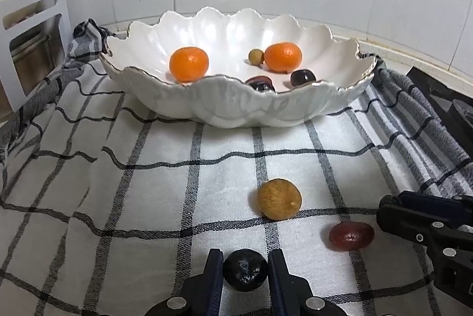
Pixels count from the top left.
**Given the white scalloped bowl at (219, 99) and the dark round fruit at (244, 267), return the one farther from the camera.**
white scalloped bowl

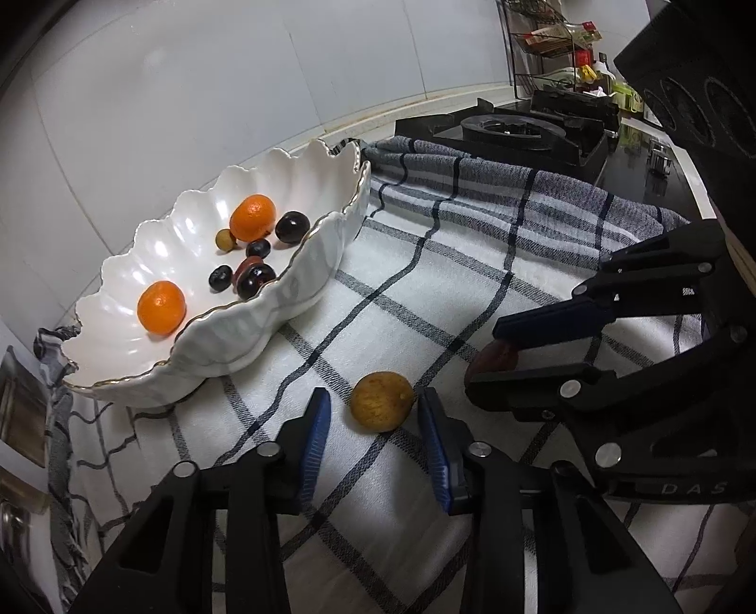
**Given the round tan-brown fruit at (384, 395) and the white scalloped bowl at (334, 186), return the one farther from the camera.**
white scalloped bowl

